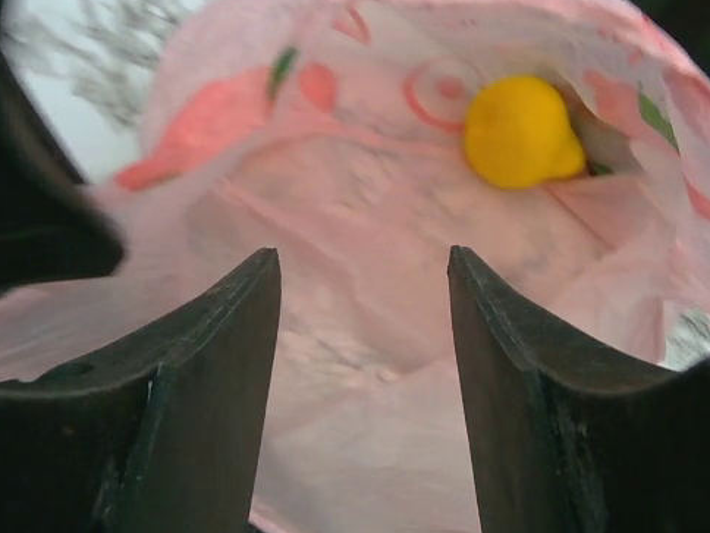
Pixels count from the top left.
<question>If the camera had to dodge the yellow lemon, which way should it dodge, right or left?</question>
<answer>left</answer>
<question>Which side edge of the frame is the yellow lemon closest to: left or right?</question>
<answer>right</answer>
